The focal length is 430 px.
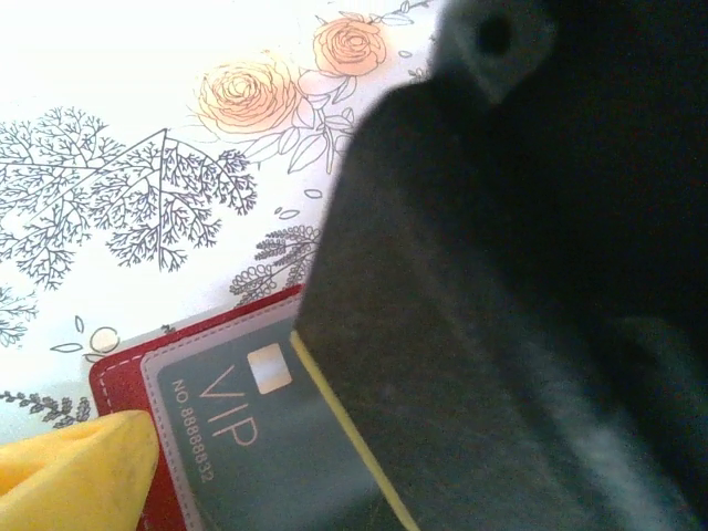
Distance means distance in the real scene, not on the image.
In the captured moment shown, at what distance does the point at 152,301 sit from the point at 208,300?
0.61 inches

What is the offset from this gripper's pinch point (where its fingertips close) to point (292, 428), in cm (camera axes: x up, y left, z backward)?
(-0.6, 1.8, -1.2)

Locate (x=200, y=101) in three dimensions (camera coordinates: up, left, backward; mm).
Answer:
(55, 52, -142)

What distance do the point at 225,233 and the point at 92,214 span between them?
40 mm

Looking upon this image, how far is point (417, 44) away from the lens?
0.518ft

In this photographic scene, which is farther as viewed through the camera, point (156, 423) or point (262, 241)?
point (262, 241)

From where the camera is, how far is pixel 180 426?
0.340 ft

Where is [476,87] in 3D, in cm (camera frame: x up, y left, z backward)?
(1.3, -0.9, -3.2)

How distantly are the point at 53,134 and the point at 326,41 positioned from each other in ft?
0.313

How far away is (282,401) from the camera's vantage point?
0.353 feet

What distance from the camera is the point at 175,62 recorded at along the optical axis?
0.478 feet

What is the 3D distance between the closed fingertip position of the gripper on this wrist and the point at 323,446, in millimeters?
19

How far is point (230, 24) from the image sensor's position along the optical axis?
15.3 cm

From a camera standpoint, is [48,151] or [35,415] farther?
[48,151]

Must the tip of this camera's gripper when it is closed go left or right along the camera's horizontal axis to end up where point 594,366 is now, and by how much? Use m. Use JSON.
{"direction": "right", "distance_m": 0.018}

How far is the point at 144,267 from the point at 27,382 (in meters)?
0.041

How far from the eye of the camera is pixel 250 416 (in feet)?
0.347

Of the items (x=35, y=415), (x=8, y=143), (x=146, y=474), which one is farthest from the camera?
(x=8, y=143)

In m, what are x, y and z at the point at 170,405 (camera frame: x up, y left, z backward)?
(-0.034, 0.046, -0.105)

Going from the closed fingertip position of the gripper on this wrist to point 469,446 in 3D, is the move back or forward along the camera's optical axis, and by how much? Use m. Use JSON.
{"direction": "back", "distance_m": 0.052}

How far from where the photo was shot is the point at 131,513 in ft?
0.268

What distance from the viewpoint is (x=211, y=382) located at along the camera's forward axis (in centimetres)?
10.7

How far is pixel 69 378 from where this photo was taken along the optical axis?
4.43 inches

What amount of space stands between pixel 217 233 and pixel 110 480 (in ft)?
0.236

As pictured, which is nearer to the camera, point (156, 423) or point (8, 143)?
point (156, 423)

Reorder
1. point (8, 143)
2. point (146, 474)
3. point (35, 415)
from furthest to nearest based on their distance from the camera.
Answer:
point (8, 143) → point (35, 415) → point (146, 474)

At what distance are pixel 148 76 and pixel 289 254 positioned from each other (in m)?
0.079
